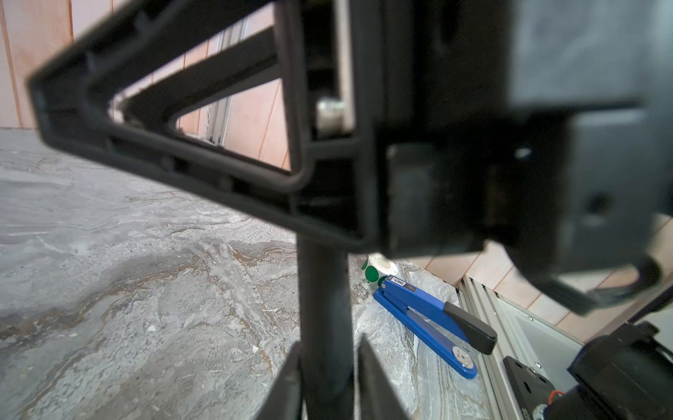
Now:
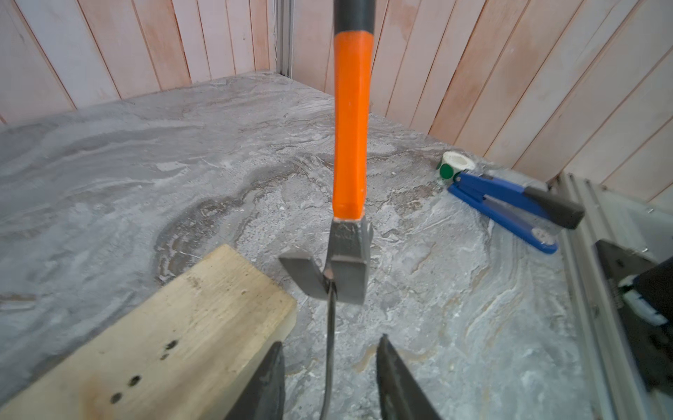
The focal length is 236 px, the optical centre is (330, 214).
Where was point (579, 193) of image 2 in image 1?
[480, 298]
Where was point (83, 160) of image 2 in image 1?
out of view
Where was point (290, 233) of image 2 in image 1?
[151, 379]
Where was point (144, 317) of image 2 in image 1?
out of view
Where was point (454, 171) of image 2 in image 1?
[379, 275]
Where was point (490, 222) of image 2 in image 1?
[414, 338]
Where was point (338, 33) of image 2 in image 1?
moved
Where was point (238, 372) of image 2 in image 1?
out of view
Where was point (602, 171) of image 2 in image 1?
[494, 278]
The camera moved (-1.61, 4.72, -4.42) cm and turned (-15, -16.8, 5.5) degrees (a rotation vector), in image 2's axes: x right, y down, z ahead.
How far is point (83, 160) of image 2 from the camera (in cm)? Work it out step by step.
Same point in image 1: out of view, so can't triangulate
Depth ≈ 28.7 cm
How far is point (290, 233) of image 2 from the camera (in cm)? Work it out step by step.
Same point in image 1: (151, 379)
Lens distortion: small, but non-square pixels can throw off triangulation
Depth ≈ 26.2 cm
